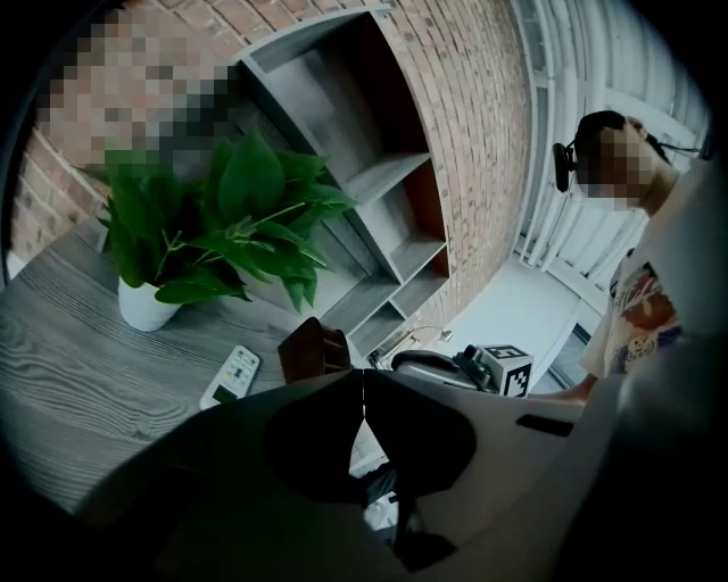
The dark brown holder box near (313, 349) has a depth from the camera of 31.1cm.
The potted green plant near (215, 222) has a depth from the camera of 11.0cm.
The spot at (213, 388) has a depth from the camera of 16.6cm.
The spot at (465, 155) has a depth from the camera of 51.9cm.
